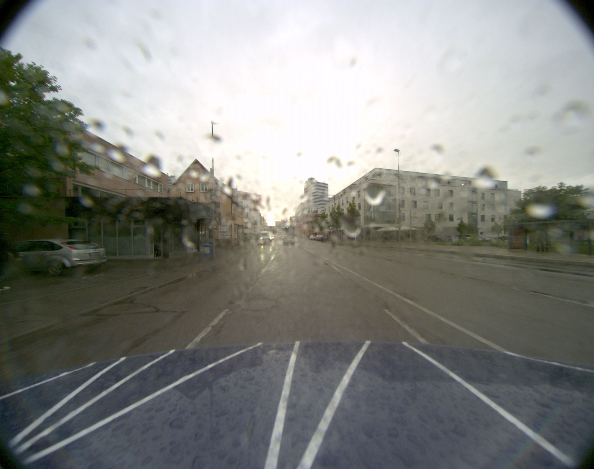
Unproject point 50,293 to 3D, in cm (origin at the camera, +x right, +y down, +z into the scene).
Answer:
(-776, 177, 652)

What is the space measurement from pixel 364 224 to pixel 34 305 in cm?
4879

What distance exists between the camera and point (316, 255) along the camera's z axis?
1782 centimetres

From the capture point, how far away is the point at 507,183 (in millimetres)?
60806

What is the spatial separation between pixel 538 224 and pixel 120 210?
30897mm

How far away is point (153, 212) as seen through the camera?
47.1 feet

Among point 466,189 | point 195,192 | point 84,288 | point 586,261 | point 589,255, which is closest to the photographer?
point 84,288

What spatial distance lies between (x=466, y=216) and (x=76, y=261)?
69229 mm

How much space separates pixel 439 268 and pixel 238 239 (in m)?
31.0

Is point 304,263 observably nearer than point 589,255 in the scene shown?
Yes

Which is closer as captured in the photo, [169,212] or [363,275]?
[363,275]

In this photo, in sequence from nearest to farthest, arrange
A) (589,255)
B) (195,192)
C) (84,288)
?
(84,288) → (589,255) → (195,192)

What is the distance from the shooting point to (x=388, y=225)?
4587 centimetres

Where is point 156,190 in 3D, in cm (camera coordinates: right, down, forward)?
(-1708, -562, 2514)

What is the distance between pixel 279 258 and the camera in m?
15.2

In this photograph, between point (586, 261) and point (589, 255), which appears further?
point (589, 255)

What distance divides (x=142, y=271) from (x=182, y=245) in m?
9.05

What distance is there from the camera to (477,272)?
8.50m

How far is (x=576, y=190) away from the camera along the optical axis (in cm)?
1762

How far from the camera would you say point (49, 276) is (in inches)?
332

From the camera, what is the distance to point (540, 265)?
391 inches

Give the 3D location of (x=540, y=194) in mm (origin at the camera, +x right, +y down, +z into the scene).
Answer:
(21723, -3765, 18669)

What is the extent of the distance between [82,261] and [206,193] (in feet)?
76.9
